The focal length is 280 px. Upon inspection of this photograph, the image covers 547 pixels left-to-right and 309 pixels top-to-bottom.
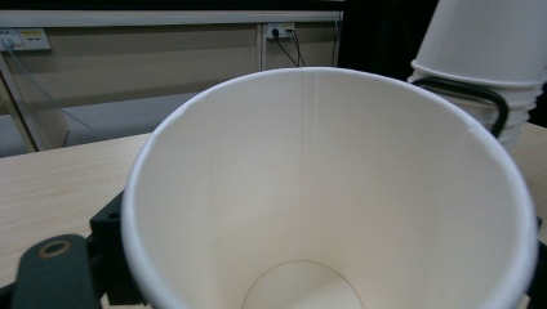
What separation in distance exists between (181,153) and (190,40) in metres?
1.543

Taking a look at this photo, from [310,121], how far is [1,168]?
38.9 cm

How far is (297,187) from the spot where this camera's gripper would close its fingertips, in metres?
0.040

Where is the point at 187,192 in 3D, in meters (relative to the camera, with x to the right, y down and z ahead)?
(-0.028, 0.012, 0.092)

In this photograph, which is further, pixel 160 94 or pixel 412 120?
pixel 160 94

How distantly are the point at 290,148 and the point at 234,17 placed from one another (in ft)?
5.006

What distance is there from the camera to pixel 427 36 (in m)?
0.220

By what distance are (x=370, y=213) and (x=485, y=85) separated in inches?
5.50

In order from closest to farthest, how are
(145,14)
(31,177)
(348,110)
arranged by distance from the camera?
(348,110) < (31,177) < (145,14)

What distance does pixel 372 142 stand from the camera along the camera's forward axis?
0.114 metres

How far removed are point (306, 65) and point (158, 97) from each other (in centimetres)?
93.0

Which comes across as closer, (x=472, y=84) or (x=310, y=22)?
(x=472, y=84)

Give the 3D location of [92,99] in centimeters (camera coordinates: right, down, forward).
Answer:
(-89.0, -27.1, 136.4)

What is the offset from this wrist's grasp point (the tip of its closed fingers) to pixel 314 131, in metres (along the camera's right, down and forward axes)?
(0.009, -0.018, 0.016)

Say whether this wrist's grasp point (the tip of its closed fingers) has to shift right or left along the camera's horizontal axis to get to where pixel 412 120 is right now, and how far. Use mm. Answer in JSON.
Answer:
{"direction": "right", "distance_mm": 37}

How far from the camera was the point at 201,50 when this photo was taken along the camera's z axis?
150.3 centimetres

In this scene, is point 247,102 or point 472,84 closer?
point 247,102

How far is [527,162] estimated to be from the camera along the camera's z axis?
35.7cm

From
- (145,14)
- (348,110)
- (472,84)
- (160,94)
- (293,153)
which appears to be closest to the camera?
(348,110)

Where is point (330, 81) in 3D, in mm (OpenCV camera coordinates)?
(23, -29, 111)

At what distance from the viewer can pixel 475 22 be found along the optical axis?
0.187m

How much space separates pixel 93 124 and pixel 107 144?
48.74 inches

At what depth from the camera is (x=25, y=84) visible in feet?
3.931

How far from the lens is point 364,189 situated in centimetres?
13.0

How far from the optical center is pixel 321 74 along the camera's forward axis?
0.360ft

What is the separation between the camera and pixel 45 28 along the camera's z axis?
3.833 ft

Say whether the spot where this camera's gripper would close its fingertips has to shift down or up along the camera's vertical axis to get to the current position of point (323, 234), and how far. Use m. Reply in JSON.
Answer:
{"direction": "down", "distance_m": 0.040}
